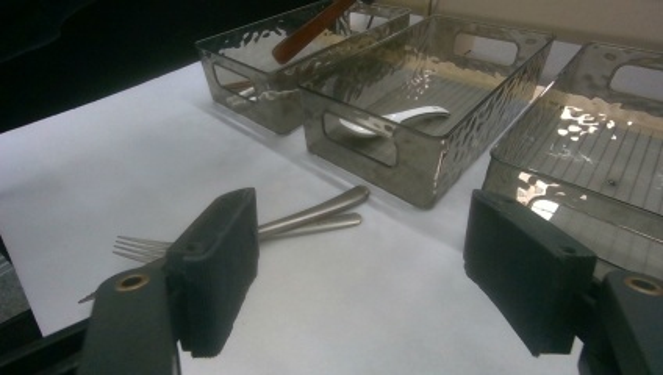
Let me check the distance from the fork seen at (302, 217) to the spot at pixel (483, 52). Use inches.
approx. 13.0 in
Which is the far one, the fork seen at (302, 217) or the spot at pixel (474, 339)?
the fork seen at (302, 217)
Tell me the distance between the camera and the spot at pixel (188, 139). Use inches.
approx. 15.6 in
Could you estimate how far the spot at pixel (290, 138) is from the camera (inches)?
approx. 15.3 in
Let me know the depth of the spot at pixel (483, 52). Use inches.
approx. 17.0 in
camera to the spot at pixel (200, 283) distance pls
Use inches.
approx. 2.5 in
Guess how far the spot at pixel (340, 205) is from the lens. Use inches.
approx. 11.6 in
